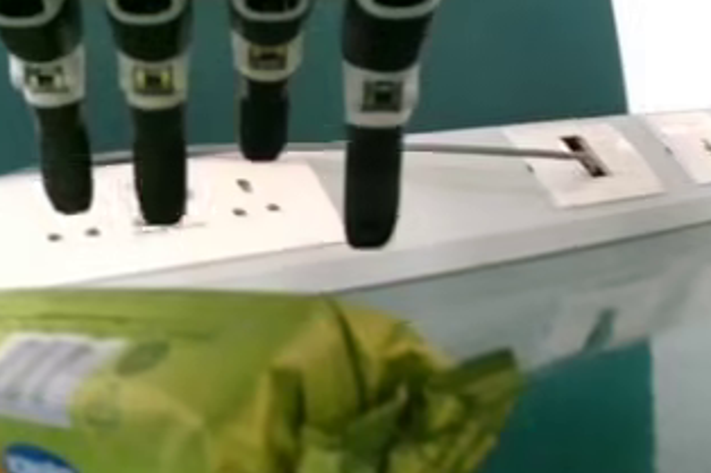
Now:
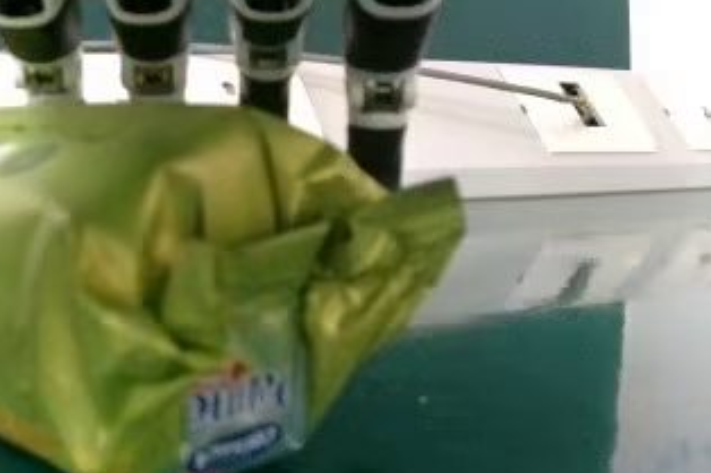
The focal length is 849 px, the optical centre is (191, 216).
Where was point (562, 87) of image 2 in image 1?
[565, 142]
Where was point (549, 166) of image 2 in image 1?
[561, 222]
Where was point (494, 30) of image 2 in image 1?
[491, 95]
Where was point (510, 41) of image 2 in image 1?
[508, 104]
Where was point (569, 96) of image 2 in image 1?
[573, 151]
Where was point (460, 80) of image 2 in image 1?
[465, 151]
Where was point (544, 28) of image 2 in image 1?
[539, 86]
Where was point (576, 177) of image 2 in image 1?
[589, 228]
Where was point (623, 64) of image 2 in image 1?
[620, 110]
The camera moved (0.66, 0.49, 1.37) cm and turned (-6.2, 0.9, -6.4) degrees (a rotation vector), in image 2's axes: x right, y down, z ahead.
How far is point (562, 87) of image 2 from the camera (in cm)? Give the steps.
Match in image 1: (565, 142)
Lens distortion: too large to triangulate
Depth ≈ 60.8 cm
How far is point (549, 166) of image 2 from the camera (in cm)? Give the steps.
Match in image 1: (561, 222)
Lens distortion: too large to triangulate
Depth ≈ 55.6 cm
